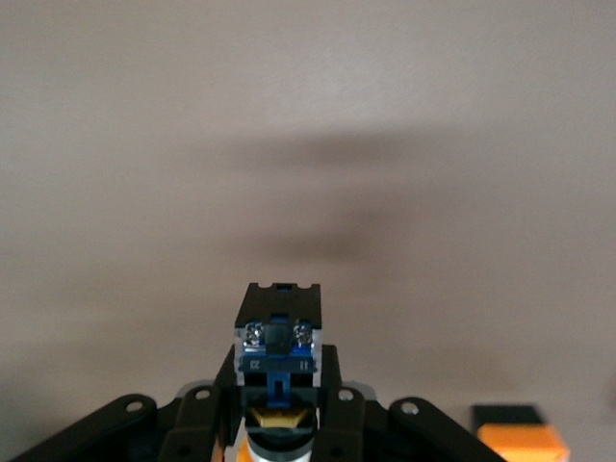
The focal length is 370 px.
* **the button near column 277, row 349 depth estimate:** 123 millimeters
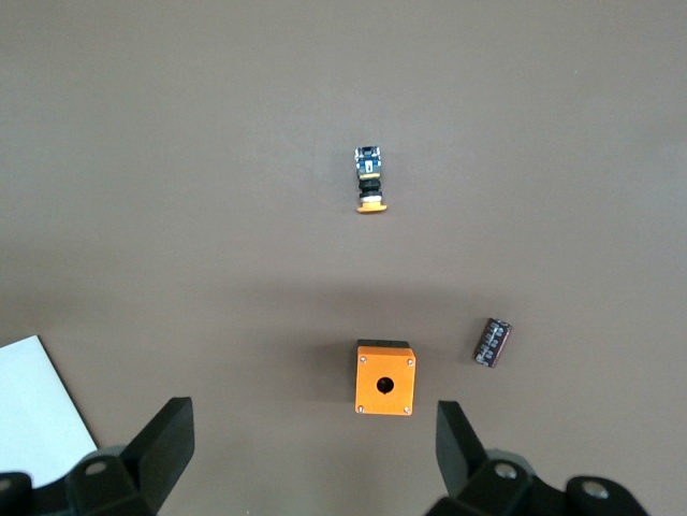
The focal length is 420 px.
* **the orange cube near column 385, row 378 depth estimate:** 528 millimeters
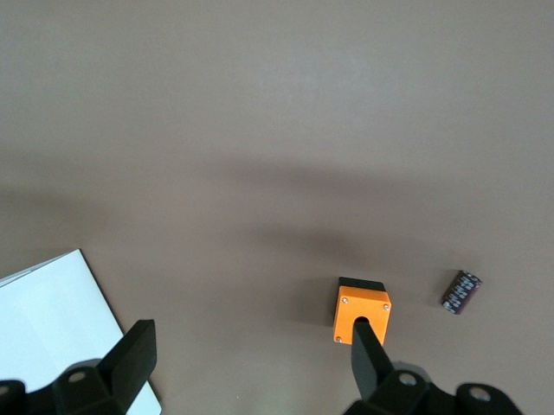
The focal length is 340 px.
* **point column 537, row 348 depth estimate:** 526 millimeters
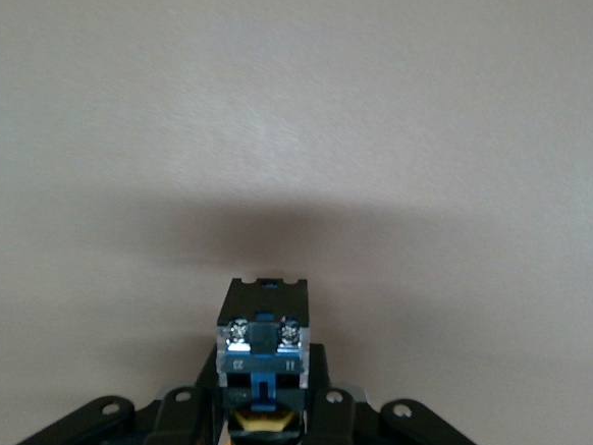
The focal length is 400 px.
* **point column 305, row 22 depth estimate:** 176 millimeters
